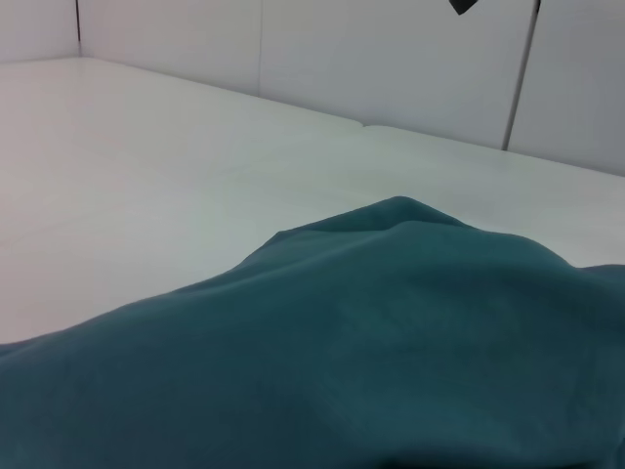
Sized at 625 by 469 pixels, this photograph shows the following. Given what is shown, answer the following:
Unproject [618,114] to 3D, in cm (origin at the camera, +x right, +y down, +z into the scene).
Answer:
(33.2, -13.1, 63.8)

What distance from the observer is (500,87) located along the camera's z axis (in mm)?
698

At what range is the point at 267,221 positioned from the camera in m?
0.463

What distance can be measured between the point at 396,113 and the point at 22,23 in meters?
0.624

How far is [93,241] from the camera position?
40.7 centimetres

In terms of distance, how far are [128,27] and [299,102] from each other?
34.9cm

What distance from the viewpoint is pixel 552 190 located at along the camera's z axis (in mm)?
591

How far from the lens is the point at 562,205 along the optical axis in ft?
1.805

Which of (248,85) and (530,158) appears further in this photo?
(248,85)

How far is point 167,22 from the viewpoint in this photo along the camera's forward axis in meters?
0.949

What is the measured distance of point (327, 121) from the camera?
79.0cm

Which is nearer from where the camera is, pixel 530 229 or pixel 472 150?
pixel 530 229

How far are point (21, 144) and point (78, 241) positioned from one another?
9.68 inches

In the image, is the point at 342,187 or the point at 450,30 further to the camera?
the point at 450,30

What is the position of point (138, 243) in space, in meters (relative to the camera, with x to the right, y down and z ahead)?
(-0.115, 0.004, 0.409)

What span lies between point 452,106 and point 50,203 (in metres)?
0.487

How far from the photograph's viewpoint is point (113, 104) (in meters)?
0.782
